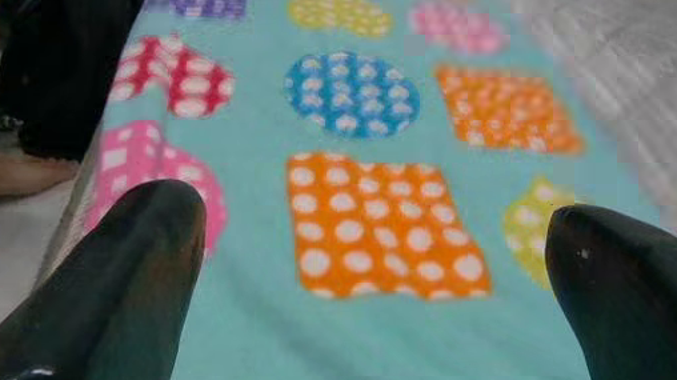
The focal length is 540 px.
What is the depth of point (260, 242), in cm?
35.5
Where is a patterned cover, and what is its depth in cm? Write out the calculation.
Position in the image: (380, 143)
Opposite edges: (96, 182), (635, 184)
Apparent size = √((635 - 96)² + (184 - 182)²) = 539 px
True size ≈ 44.4 cm
Depth = focal length × true size / apparent size = 540 × 44.4 / 539 = 44.5 cm
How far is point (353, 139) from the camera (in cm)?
45.5
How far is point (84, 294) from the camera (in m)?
0.064
